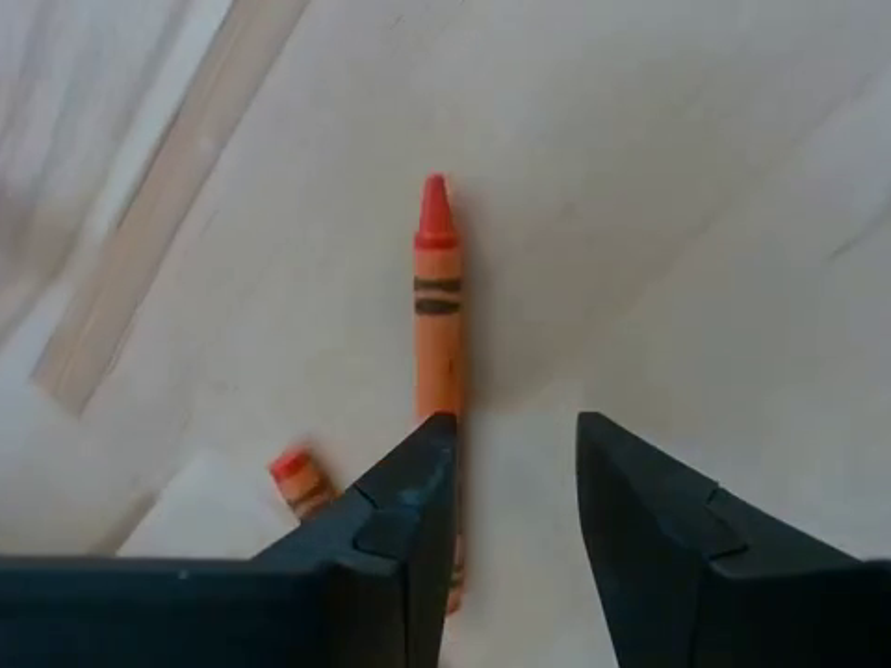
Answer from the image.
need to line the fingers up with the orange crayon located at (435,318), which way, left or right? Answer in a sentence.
In the photo, the orange crayon located at (435,318) is found to the left of the gripper.
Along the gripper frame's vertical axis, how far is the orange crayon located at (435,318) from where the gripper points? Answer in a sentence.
The TCP, moving up or down in the tool frame to center on the orange crayon located at (435,318), needs to go 2.1 centimeters up.
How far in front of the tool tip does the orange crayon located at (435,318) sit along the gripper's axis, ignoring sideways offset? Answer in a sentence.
Counting only the direction the gripper points, the orange crayon located at (435,318) is ahead of the jaw tips by 0.9 centimeters.
